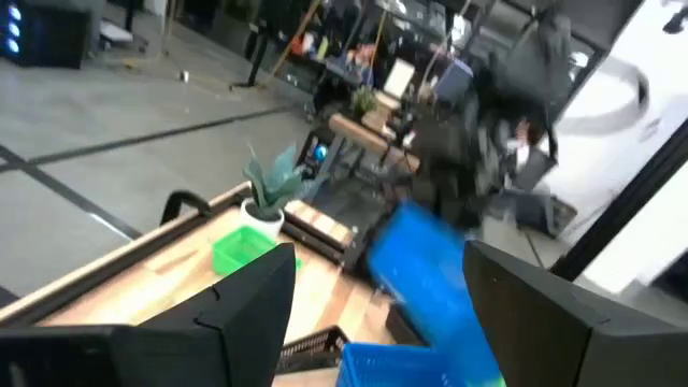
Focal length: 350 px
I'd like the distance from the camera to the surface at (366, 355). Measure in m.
approx. 0.394 m
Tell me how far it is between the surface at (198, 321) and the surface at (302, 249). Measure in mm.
approx. 803 mm
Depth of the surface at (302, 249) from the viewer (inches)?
approx. 33.5 in
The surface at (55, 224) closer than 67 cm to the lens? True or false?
false
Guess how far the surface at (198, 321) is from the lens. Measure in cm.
approx. 6.0 cm
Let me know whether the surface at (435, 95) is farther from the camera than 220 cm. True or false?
true
